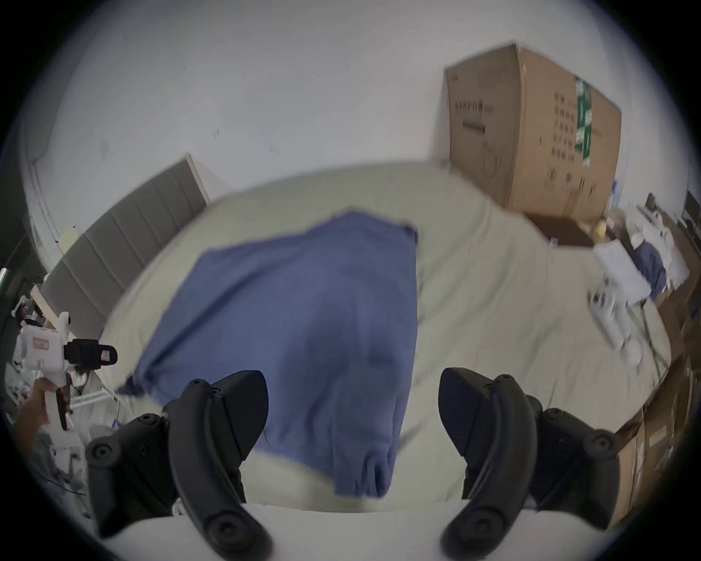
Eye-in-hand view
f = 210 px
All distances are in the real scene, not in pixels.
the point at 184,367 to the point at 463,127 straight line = 117.1 centimetres
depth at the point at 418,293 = 33.0 centimetres
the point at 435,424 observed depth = 19.2 centimetres
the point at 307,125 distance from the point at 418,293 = 101.2 centimetres
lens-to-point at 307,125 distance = 84.4 centimetres
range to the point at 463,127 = 62.9 centimetres
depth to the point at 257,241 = 54.4 centimetres
